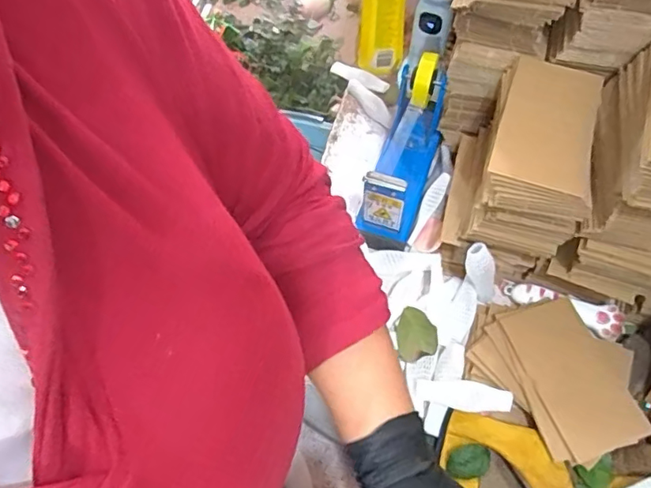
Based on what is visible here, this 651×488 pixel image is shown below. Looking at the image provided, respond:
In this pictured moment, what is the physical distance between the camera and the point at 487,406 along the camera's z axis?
49.0 centimetres

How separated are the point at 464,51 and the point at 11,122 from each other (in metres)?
0.466

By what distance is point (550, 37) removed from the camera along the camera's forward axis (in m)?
0.485

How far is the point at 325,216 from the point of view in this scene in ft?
1.141

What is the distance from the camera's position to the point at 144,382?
0.601 feet

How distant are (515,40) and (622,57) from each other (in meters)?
0.094

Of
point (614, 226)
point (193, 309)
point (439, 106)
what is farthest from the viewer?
point (439, 106)

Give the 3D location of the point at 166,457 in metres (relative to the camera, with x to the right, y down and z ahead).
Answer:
(-0.057, 0.077, 0.187)

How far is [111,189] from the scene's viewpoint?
7.21 inches

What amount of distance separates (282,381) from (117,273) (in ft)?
0.334

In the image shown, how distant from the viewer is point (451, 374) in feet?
1.664

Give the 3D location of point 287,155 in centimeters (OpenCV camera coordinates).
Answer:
(-2.4, -5.5, 32.7)

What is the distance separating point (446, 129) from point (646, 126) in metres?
0.240

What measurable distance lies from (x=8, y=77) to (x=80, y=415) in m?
0.108

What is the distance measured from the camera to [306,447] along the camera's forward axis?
500 millimetres

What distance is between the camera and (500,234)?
487 millimetres

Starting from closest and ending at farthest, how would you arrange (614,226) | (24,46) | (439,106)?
(24,46), (614,226), (439,106)

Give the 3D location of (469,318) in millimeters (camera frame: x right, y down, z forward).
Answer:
(148, 77, 535)

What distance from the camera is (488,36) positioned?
0.505 meters

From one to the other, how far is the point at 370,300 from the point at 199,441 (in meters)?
0.176

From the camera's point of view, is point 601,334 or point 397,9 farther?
point 397,9

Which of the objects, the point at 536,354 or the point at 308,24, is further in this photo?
the point at 308,24

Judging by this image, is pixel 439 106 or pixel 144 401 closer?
pixel 144 401
